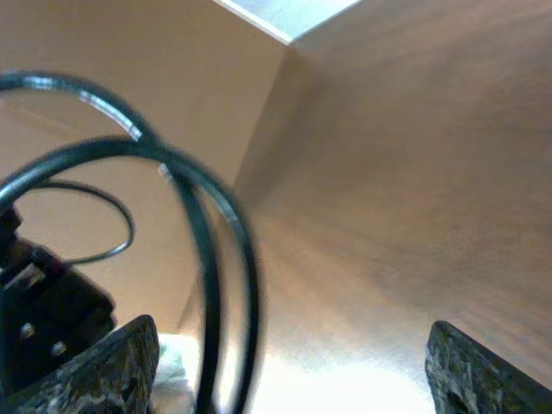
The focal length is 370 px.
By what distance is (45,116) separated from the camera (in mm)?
782

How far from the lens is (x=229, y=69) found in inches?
34.99

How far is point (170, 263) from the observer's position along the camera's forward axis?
3.077 ft

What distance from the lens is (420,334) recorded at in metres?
0.306

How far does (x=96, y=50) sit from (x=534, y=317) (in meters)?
0.870

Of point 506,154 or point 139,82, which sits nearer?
point 506,154

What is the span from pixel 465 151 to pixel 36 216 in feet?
2.753

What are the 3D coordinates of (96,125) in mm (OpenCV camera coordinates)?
(-384, -174, 815)

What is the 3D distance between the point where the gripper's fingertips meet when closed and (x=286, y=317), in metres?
0.424

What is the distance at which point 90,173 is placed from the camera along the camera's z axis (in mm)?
832

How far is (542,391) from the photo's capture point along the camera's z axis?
2.30 inches

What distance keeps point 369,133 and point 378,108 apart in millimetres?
35

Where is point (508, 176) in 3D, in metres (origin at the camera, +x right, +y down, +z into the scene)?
(0.182, -0.024, 0.280)

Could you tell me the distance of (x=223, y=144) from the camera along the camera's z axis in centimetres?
91.5

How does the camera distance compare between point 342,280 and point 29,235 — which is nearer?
point 342,280

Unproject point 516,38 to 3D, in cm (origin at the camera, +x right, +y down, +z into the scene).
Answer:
(21.4, -15.0, 31.7)

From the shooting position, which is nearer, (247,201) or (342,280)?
(342,280)

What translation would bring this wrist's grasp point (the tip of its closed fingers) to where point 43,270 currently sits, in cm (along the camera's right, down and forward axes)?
(-14.6, 0.4, 13.8)

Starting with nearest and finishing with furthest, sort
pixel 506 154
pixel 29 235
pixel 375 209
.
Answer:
pixel 506 154 → pixel 375 209 → pixel 29 235

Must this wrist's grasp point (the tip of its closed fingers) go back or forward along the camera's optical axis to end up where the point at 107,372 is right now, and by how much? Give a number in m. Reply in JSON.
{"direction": "back", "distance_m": 0.022}

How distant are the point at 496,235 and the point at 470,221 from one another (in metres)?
0.027

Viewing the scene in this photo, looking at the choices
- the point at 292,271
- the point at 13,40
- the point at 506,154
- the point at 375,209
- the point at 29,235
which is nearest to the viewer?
the point at 506,154

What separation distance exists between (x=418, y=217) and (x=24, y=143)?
2.580 ft

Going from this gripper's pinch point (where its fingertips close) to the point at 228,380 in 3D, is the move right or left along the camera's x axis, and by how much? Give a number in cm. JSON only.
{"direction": "left", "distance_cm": 8.0}

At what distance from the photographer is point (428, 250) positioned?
0.327 metres

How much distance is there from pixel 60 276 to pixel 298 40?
81.5cm

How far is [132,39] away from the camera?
807mm
